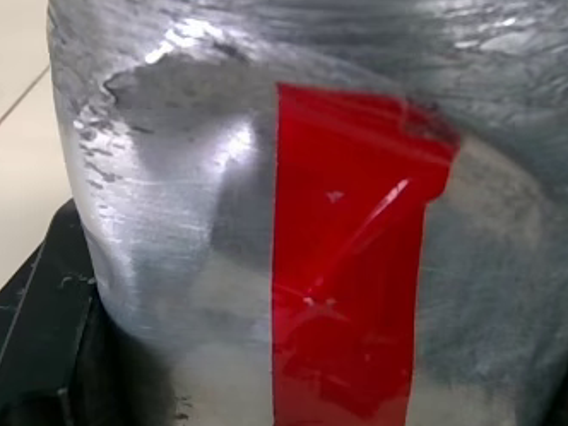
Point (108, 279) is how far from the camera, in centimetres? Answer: Maybe 6.2 centimetres.
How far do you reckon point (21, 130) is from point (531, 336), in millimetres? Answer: Best guess: 329 millimetres.
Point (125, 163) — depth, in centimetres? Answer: Roughly 5.5 centimetres from the viewpoint.
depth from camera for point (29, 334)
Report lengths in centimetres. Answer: The depth is 6.1 centimetres.
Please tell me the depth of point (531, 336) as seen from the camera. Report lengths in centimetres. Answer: About 6.1 centimetres.
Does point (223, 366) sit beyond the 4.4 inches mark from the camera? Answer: No.
